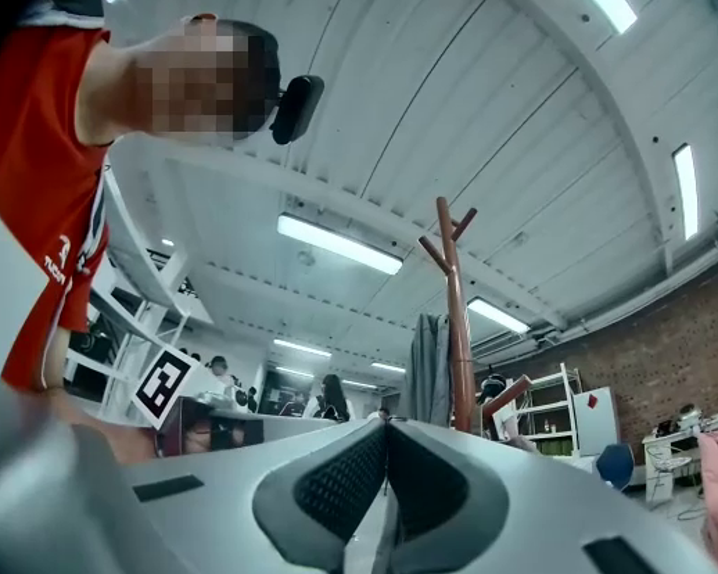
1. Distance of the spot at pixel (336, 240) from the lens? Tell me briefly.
Looks like 1.82 m.
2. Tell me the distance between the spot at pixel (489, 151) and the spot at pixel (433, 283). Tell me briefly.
It comes to 1.66 m.
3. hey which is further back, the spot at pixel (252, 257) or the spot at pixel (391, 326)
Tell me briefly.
The spot at pixel (391, 326) sits farther back.
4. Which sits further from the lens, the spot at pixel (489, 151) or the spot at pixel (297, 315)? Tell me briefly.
the spot at pixel (297, 315)
